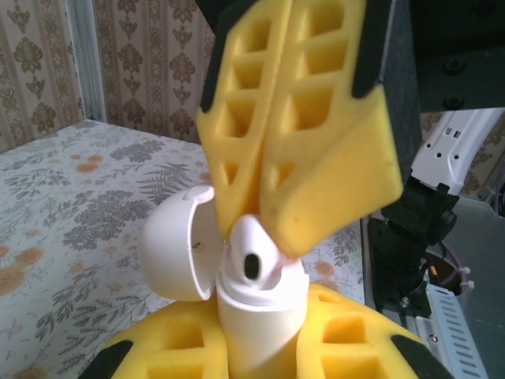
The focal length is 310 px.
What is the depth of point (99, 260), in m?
0.41
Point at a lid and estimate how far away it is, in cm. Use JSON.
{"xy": [181, 240], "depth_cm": 5.9}
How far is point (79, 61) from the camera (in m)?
0.77
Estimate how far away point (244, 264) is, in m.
0.06
